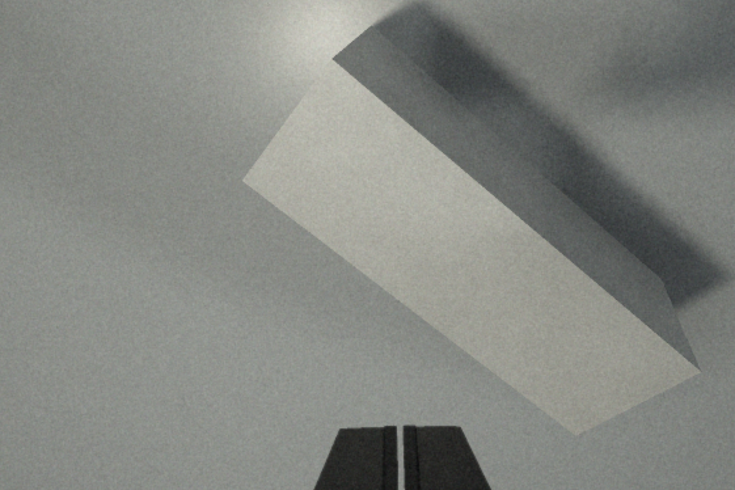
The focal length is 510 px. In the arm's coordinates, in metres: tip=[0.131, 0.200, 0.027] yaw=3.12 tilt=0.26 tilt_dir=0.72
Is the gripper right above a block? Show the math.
Block: at (472, 237)
Where the gripper would land: (445, 209)
Offset right in the picture ~ 0.008 m
Offset up in the picture ~ -0.009 m
Picture right, in the arm's axes = (cos(yaw), sin(yaw)) = (cos(3.12), sin(3.12)) = (-1.000, 0.022)
Picture up, in the arm's axes = (-sin(yaw), cos(yaw)) = (-0.022, -1.000)
Move = offset right * picture right + offset up * picture up = 0.008 * (-1.000, 0.022) + (-0.009) * (-0.022, -1.000) = (-0.008, 0.009) m
Target = tip + move = (0.131, 0.200) + (-0.008, 0.009) = (0.123, 0.209) m
Distance to move = sqrt((-0.008)**2 + 0.009**2) = 0.012 m
Lined up (within 0.02 m)? 0.012 < 0.02, so yes
